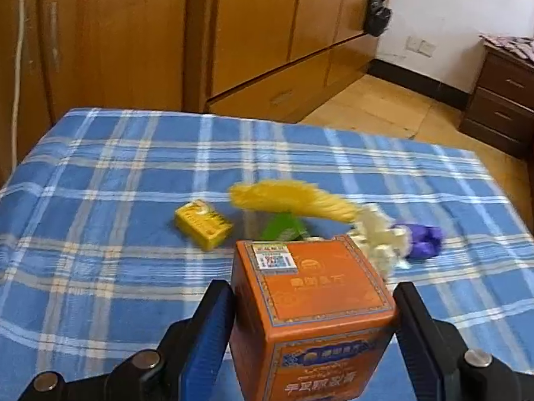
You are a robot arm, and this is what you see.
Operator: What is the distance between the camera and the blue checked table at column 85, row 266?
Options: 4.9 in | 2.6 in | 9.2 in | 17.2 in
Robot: 9.2 in
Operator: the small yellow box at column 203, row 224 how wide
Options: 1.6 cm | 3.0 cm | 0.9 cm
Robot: 3.0 cm
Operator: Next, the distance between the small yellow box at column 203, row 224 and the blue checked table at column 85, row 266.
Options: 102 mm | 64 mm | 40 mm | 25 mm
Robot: 102 mm
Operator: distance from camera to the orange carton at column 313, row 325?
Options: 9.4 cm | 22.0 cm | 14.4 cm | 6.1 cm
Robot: 9.4 cm
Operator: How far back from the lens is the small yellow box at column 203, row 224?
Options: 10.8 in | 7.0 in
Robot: 10.8 in
